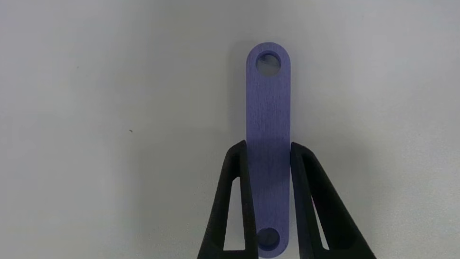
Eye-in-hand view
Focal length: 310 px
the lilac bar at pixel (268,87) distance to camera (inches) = 5
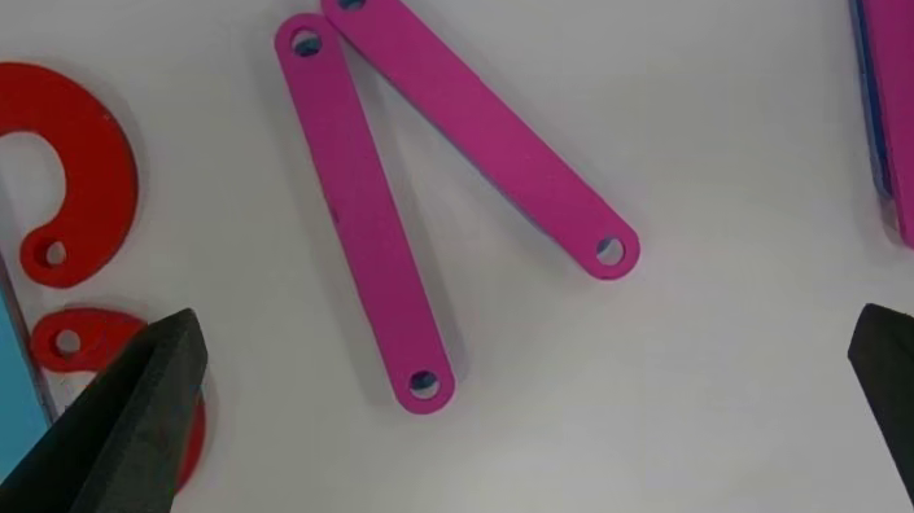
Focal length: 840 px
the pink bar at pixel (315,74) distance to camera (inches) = 10
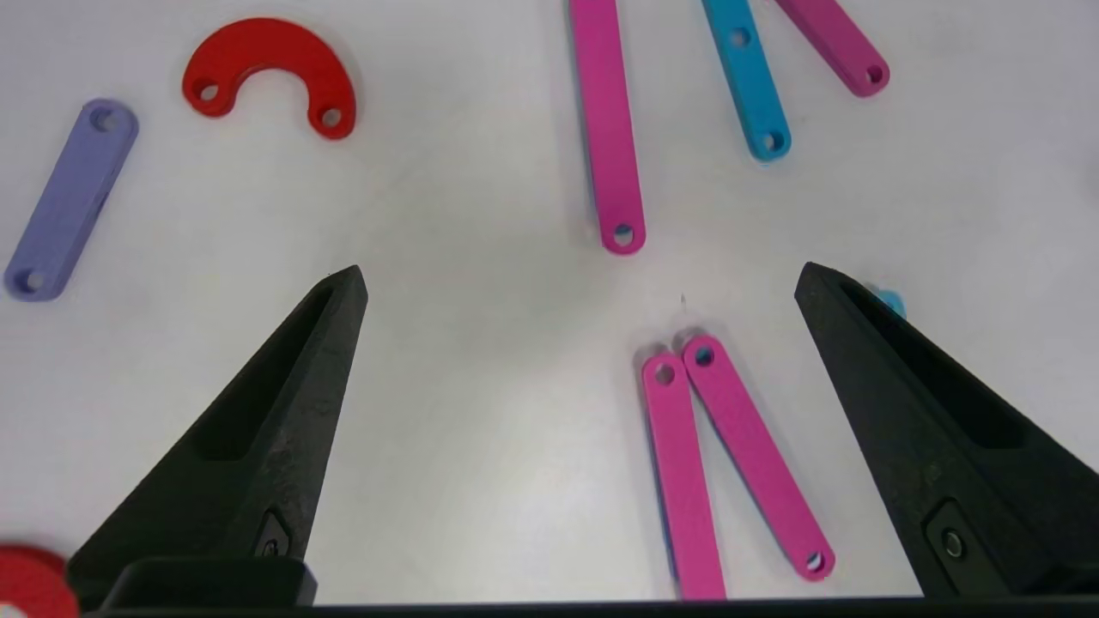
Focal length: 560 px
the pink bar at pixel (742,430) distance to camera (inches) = 10
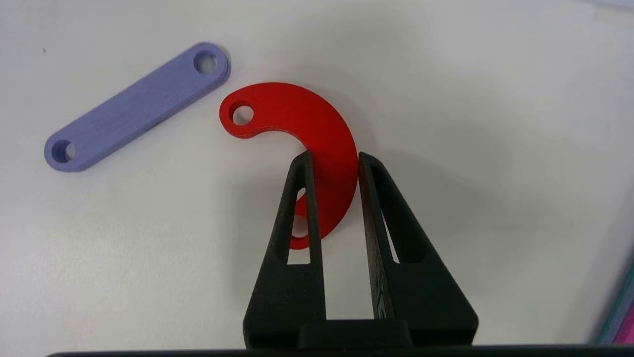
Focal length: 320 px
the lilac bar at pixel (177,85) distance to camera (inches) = 5
